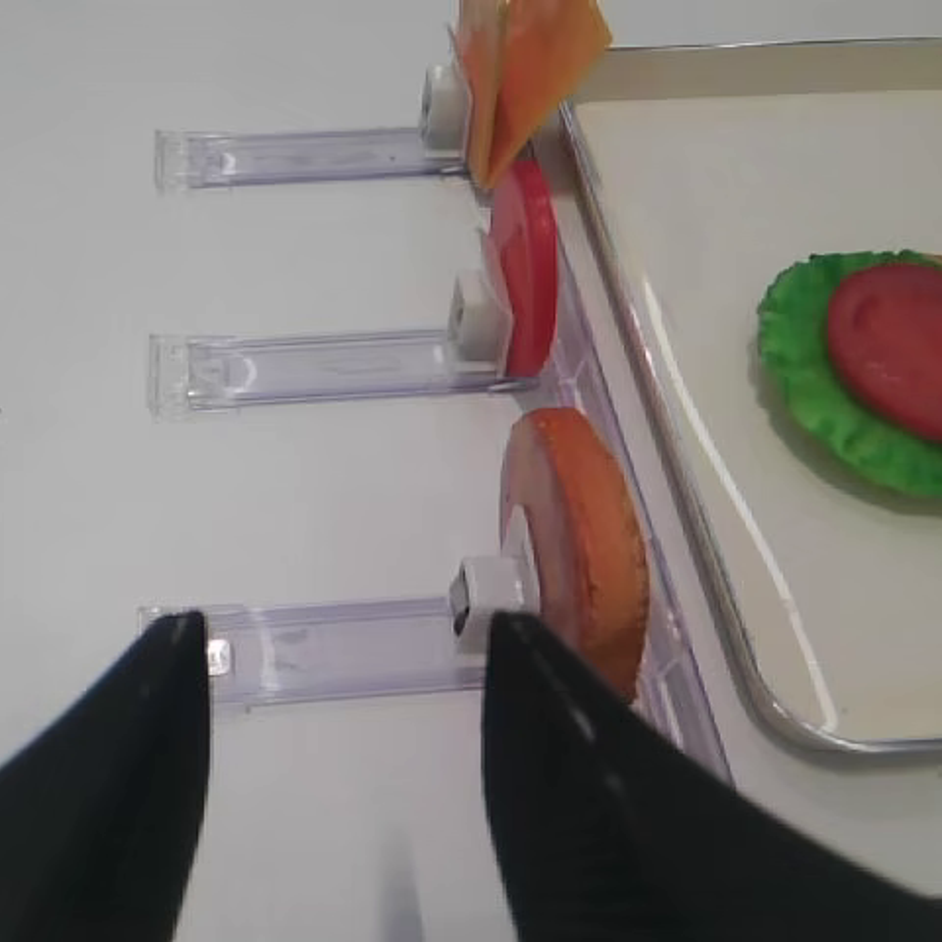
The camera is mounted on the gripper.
What's the depth of the red tomato slice seen at (897,314) in this frame?
Answer:
About 37.8 centimeters
Side offset from my fingertips to the red tomato slice seen at (897,314)?
Answer:
21.9 centimeters to the right
